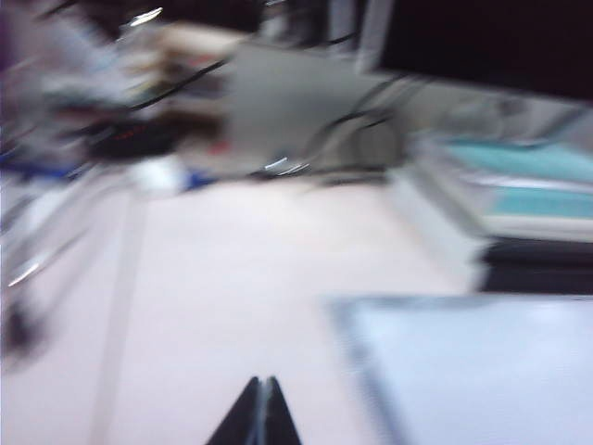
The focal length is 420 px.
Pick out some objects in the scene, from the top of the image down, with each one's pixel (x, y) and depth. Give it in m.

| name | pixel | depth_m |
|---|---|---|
| black monitor | [541, 46] | 0.412 |
| black cable | [216, 65] | 0.573 |
| black cable | [376, 90] | 0.559 |
| black cable | [556, 126] | 0.543 |
| black cable | [320, 138] | 0.583 |
| black electronic device | [123, 139] | 0.500 |
| white plastic part | [166, 175] | 0.482 |
| black cable | [263, 175] | 0.550 |

